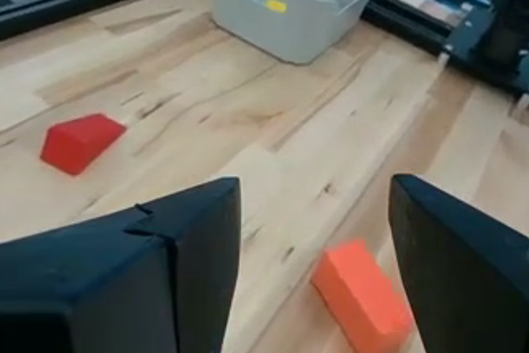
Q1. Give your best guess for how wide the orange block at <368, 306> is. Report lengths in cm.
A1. about 4.0 centimetres

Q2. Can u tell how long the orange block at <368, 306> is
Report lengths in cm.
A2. about 6.6 centimetres

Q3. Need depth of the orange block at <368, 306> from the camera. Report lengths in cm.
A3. about 30.0 centimetres

